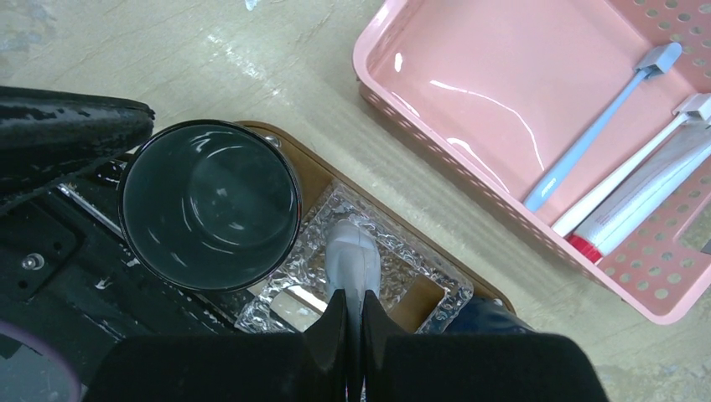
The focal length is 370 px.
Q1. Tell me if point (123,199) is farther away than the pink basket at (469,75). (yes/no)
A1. no

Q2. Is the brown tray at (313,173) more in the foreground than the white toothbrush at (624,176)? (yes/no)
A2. yes

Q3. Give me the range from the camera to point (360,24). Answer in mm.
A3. 288 millimeters

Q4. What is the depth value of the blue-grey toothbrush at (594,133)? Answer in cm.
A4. 31.1 centimeters

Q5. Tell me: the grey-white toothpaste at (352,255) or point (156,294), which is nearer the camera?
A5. the grey-white toothpaste at (352,255)

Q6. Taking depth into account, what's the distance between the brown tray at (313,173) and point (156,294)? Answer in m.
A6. 0.166 meters

